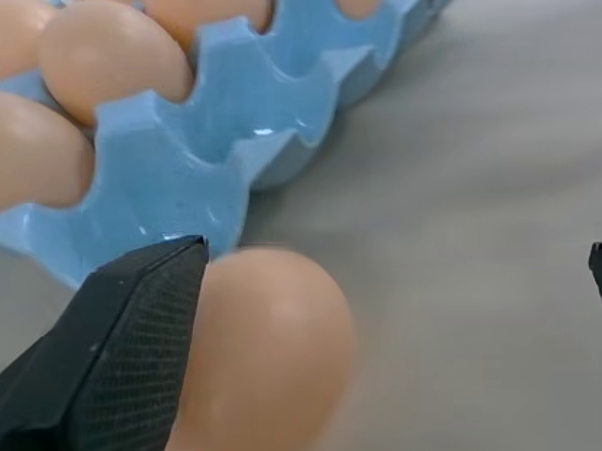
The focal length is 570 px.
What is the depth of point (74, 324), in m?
0.066
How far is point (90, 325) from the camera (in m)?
0.066
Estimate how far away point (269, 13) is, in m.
0.214
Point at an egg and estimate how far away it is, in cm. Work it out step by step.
Location: (105, 52)
Edge pixels: (42, 73), (173, 40)
Span in pixels = √((173 - 42)² + (73 - 40)²) = 135 px
Real span ≈ 4.1 cm
Depth = focal length · real span / span in pixels = 570 · 4.1 / 135 = 17.3 cm
